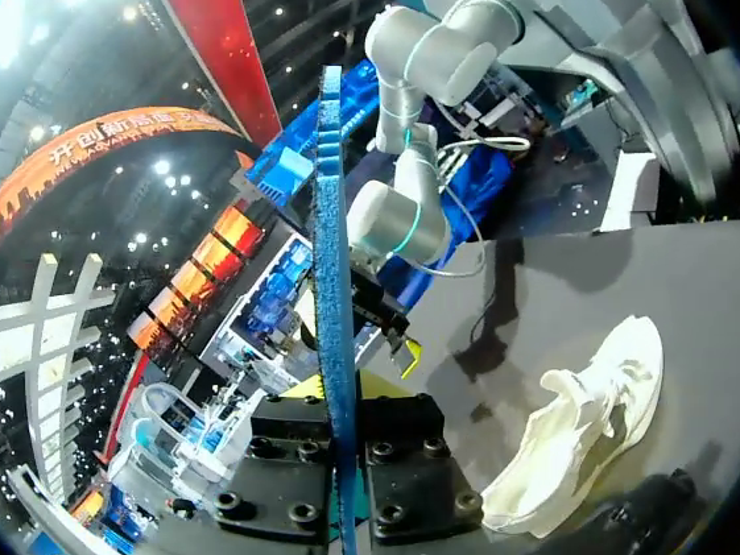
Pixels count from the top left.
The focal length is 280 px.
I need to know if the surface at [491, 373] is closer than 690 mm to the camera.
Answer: yes
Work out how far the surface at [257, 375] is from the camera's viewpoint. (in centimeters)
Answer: In camera coordinates, the surface at [257, 375] has a depth of 507.9 cm.
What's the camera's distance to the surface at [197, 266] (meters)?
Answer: The z-distance from the camera to the surface at [197, 266] is 5.172 m.
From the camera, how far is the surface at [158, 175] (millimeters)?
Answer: The range from the camera to the surface at [158, 175] is 3523 mm.
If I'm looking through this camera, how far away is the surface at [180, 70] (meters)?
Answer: The range from the camera to the surface at [180, 70] is 2.604 m.
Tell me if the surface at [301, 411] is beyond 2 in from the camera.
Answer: yes
